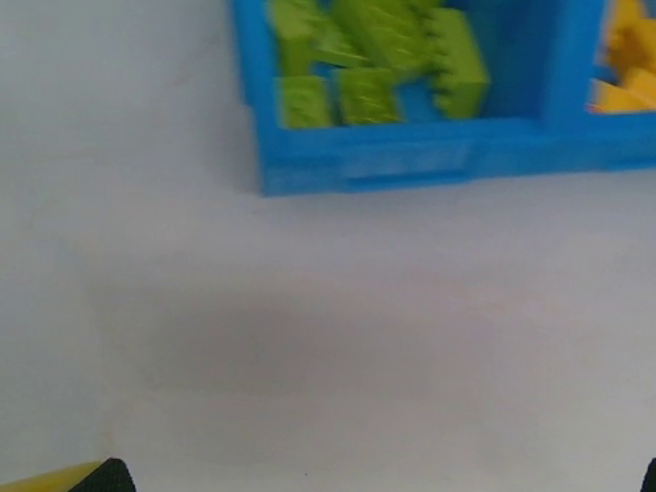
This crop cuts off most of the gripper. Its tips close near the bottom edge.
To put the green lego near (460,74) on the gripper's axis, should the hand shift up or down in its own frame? up
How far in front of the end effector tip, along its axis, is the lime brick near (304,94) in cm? 24.9 centimetres
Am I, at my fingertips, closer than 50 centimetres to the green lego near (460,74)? yes
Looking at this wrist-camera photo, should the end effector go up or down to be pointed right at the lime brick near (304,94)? up
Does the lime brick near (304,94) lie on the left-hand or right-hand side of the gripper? left
